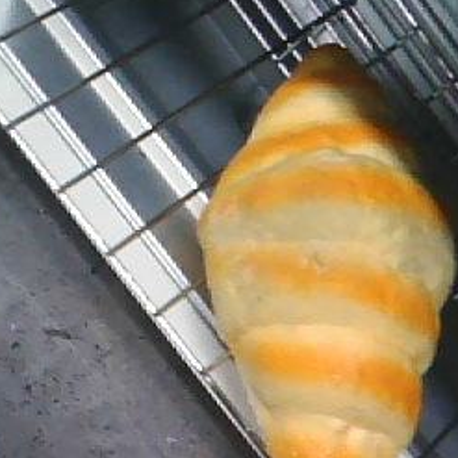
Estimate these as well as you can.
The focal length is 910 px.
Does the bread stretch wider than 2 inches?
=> Yes
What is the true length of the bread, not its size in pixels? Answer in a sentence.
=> The longest measurement of the bread is around 4.5 inches.
